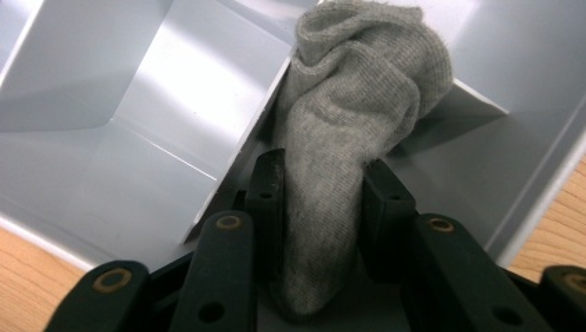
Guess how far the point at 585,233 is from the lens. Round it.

0.15 m

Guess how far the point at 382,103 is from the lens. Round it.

0.07 m

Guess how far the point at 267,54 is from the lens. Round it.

0.13 m

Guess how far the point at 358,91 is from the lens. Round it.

0.07 m

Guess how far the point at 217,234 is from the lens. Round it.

0.06 m

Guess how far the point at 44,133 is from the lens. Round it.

0.10 m

